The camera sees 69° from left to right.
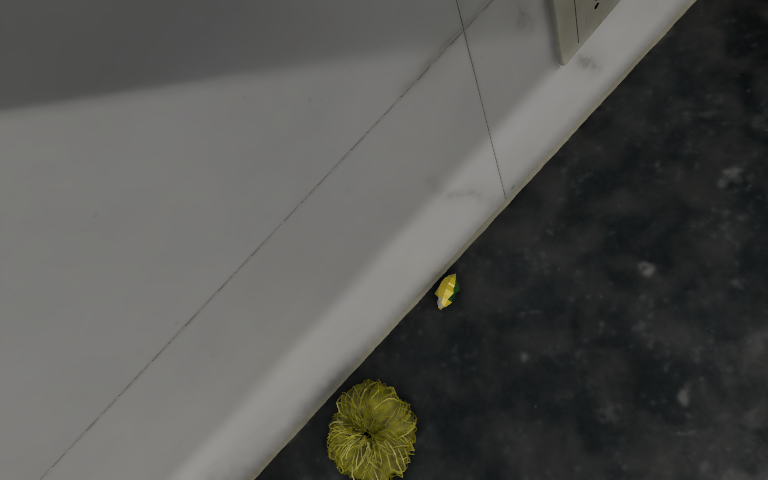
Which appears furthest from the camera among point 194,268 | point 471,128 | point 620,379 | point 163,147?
point 620,379

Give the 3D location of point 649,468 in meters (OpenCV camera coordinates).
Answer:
(0.249, 0.214, 0.527)

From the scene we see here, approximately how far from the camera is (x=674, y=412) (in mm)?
536

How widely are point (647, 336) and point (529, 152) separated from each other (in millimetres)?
223

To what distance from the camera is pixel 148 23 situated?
0.227m

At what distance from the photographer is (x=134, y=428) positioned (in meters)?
0.405

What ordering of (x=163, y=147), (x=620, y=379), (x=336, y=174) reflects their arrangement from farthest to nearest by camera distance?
(x=620, y=379), (x=336, y=174), (x=163, y=147)

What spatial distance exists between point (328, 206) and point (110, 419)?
205 millimetres

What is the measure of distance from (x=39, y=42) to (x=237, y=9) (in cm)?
8.2

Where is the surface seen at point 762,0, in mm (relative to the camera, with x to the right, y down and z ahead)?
(432, -273, 642)

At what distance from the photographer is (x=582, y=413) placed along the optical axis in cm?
55.9

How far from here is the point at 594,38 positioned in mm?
541

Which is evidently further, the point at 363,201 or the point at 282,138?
the point at 363,201

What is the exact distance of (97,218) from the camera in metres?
0.269

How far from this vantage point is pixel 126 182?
0.268 m

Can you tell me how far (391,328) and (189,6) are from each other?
18.25 inches

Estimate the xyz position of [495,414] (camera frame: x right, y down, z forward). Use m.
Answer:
(0.115, 0.181, 0.583)

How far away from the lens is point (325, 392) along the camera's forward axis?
63.2 cm

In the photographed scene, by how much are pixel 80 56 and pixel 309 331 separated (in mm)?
331

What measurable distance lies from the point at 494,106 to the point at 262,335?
0.273 meters

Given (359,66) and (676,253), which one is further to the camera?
(676,253)

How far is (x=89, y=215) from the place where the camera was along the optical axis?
265mm

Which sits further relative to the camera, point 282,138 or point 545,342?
point 545,342
